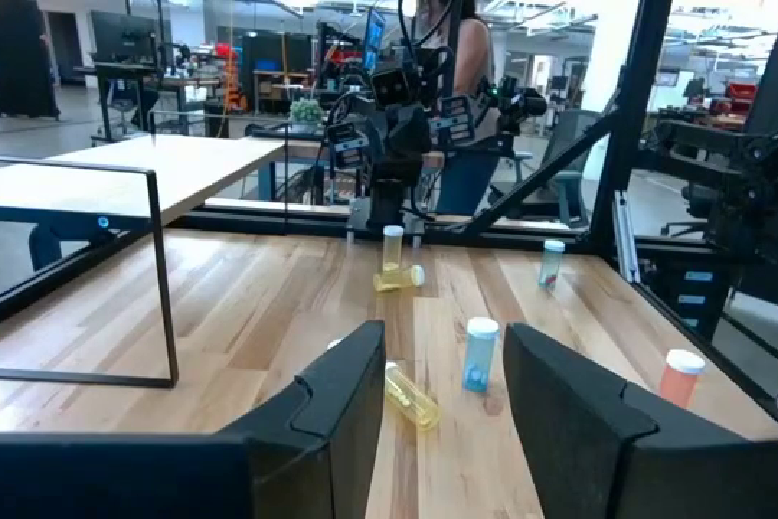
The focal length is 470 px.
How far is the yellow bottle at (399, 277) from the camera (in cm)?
58.8
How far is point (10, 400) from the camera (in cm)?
34.5
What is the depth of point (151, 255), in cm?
62.3
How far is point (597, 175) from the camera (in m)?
0.766
